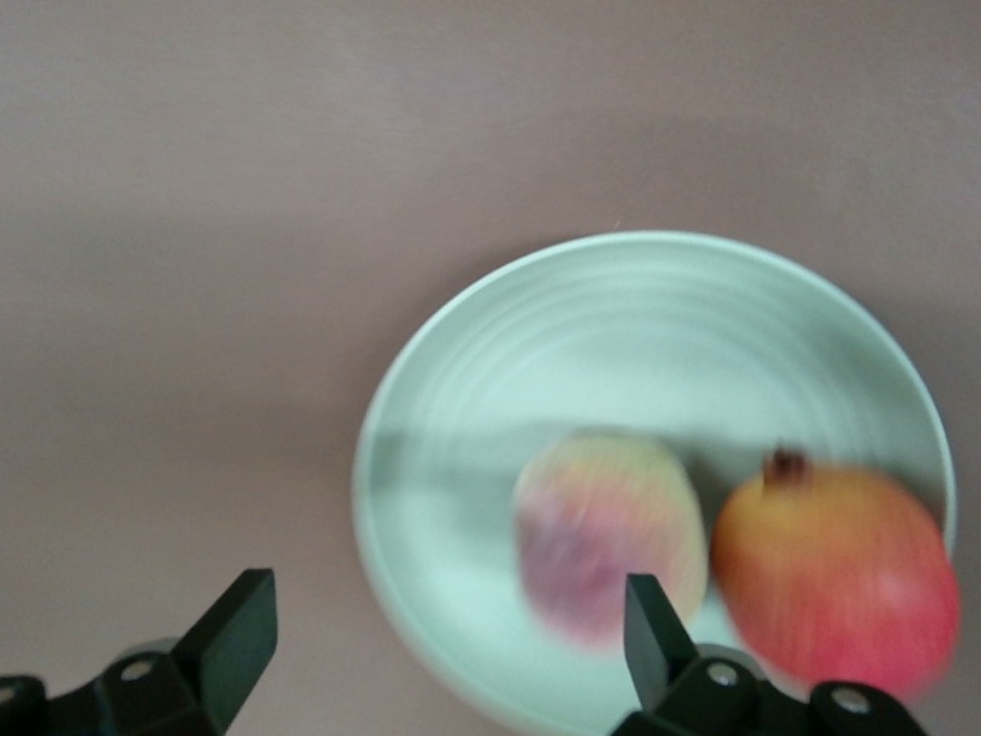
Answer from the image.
With depth held fixed, what translation aligns the gripper with the green plate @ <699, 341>, in mm? Answer in a sentence.

I'd say 92 mm right and 63 mm up.

What is the remaining forward travel for the fingers to reach the green plate, in mm? Tell me briefly.

Estimated 75 mm.

How far is the fingertip position from the red fruit @ <833, 568>, in mm? Tell me briefly.

Roughly 117 mm.

